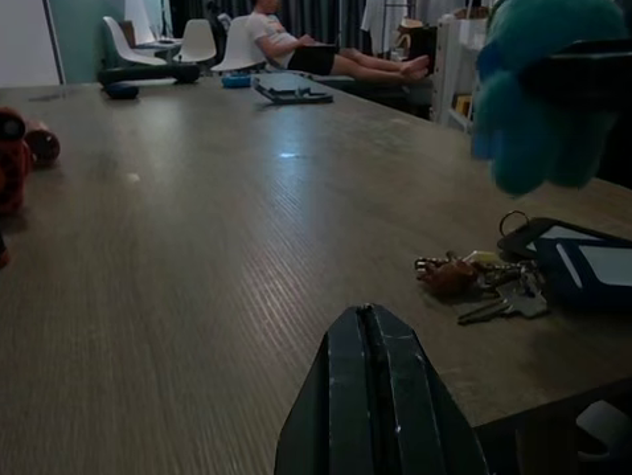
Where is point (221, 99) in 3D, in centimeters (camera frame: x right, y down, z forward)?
(-17.8, -25.9, 103.7)

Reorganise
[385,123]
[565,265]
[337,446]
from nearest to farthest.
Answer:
[337,446], [565,265], [385,123]

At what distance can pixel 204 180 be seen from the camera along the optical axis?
571 mm

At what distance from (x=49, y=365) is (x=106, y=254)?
136 millimetres

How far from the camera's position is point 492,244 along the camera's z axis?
42.0 centimetres

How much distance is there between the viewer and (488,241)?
42.5 centimetres

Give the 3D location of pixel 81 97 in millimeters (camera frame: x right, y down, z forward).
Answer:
(-459, -274, 1078)

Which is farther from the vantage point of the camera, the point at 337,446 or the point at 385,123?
the point at 385,123

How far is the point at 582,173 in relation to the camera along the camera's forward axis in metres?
0.290

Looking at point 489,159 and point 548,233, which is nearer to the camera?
point 489,159

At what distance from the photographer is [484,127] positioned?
0.281 metres

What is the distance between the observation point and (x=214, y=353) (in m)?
0.289

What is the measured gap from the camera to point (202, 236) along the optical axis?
1.428 feet

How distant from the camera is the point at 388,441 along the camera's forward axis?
2.73 inches

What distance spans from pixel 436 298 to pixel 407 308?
2.5 centimetres

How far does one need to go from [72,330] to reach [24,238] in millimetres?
161

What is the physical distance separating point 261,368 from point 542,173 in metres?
0.176

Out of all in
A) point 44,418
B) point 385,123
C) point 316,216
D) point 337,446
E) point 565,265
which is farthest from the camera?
point 385,123

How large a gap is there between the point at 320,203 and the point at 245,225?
0.285 ft

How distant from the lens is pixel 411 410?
73mm

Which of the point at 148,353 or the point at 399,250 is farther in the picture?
the point at 399,250

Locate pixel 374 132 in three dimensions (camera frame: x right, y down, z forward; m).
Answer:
(0.085, -0.150, 0.784)

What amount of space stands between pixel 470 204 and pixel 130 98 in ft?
2.547
